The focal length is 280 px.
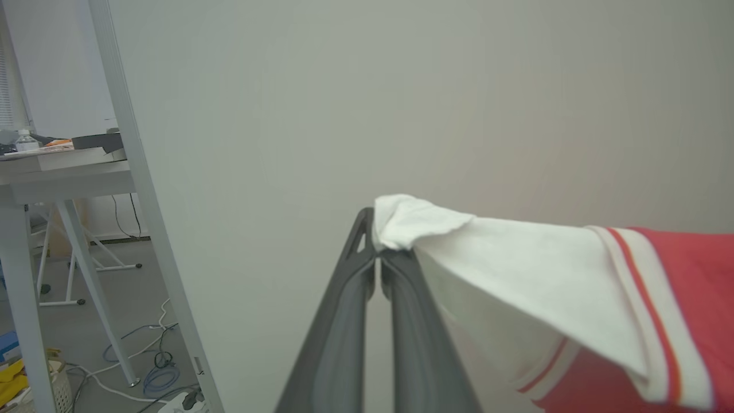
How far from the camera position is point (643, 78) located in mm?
287

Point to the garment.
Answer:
(573, 281)

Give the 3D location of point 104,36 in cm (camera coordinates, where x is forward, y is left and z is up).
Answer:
(28.6, 28.1, 17.3)

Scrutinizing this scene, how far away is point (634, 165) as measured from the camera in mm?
308

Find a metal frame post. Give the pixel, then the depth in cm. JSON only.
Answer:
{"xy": [143, 189], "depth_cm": 33.8}

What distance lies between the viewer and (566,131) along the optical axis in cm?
30.3

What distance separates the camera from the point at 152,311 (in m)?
1.362

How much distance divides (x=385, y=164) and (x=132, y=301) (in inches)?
71.00

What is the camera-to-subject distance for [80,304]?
4.774 ft

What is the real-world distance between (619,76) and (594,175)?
0.108m

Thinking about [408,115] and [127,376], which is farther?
[127,376]

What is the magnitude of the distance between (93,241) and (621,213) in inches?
119.90

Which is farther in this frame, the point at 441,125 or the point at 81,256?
the point at 81,256

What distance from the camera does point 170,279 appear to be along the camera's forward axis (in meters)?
0.377

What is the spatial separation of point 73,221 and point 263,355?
0.887 m

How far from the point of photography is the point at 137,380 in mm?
937

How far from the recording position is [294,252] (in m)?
0.350

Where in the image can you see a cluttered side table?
[63,160]

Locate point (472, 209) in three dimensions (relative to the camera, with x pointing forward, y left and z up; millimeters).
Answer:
(325, -123, -13)

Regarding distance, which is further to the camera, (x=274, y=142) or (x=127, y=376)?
(x=127, y=376)
